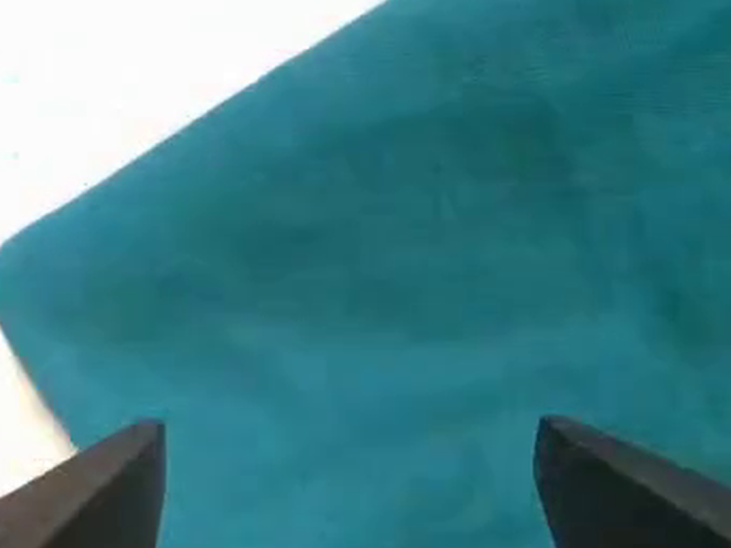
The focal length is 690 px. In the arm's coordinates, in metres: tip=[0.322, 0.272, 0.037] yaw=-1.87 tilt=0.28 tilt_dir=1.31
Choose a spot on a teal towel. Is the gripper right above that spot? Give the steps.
Teal towel: pixel (506, 224)
Spot straight below the gripper: (400, 339)
Error right in the picture ≈ 0.020 m
Error up in the picture ≈ 0.026 m
Picture right, in the arm's axes = (cos(yaw), sin(yaw)) = (cos(-1.87), sin(-1.87)) = (-0.295, -0.956)
Picture up, in the arm's axes = (-sin(yaw), cos(yaw)) = (0.956, -0.295)
Move = error right * picture right + error up * picture up = 0.020 * (-0.295, -0.956) + 0.026 * (0.956, -0.295) = (0.019, -0.027) m
New position = tip + move = (0.322, 0.272) + (0.019, -0.027) = (0.341, 0.245) m
Distance to move = sqrt(0.019^2 + (-0.027)^2) = 0.033 m
Lined up (within 0.02 m)? 0.033 >= 0.02, so no
